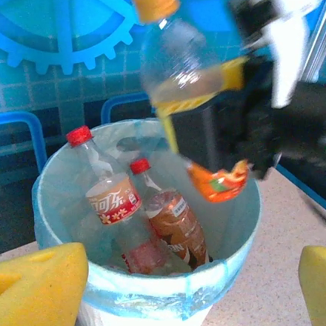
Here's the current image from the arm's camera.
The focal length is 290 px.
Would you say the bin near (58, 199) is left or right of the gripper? Left, I think.
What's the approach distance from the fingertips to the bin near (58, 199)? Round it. Roughly 0.21 m ahead of the tips.
